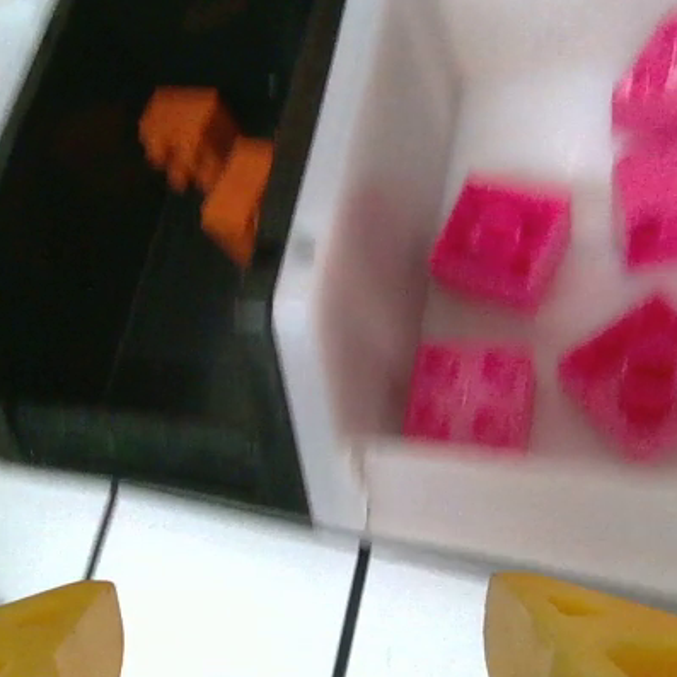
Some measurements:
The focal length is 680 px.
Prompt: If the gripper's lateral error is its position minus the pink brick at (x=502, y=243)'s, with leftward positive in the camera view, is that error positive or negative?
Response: positive

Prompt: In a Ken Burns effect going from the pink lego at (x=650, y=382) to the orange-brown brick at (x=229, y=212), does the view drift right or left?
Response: left

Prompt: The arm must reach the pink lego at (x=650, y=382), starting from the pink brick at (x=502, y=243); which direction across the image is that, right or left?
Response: right

